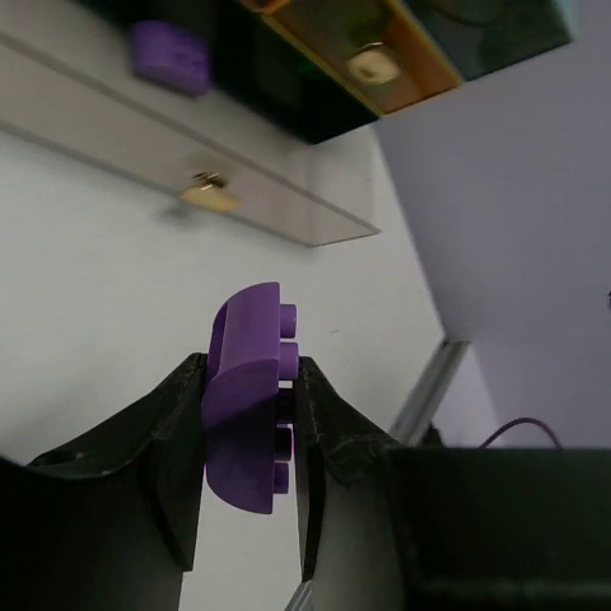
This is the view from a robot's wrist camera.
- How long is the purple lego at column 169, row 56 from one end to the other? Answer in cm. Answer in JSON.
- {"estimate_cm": 5.6}
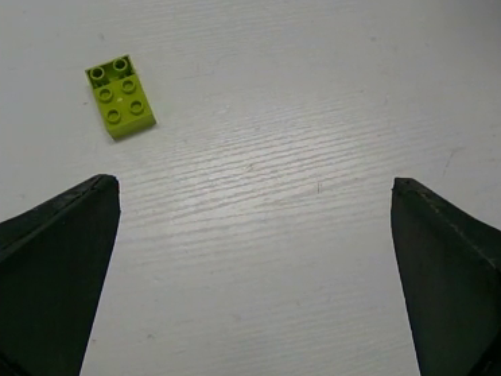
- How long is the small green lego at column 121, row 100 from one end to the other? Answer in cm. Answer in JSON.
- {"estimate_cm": 5.2}
